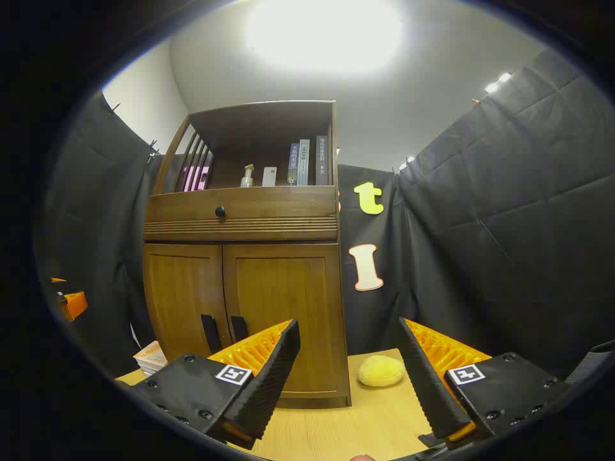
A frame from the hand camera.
- What is the depth value of the spot at (278, 225)? In mm, please. Tell me briefly.
- That's 480mm.
- what depth is the brown wooden double-door shoe cabinet at (245, 282) at
In mm, please. Tell me briefly.
- 450mm, roughly.
- How far away from the viewer does the yellow fluffy ball at (381, 371) sit? In mm, please. Tell me briefly.
- 541mm from the camera.
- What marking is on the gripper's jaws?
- Black and white square markers
- How far is the brown wooden double-door shoe cabinet at (245, 282) located from the spot at (332, 187)? In mm, please. Tell me briefly.
- I'd say 337mm.
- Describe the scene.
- A brown wooden cabinet with an open upper shelf stands on a light wood surface, with a few upright books and small items on the shelf. Dark curtains hang around it, with a yellow letter t and a pale letter-like shape on them. A yellow rounded object sits to the right of the cabinet, and two gripper fingers with orange ribbed pads reach in from below.
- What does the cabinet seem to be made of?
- It seems to be made of brown wood.
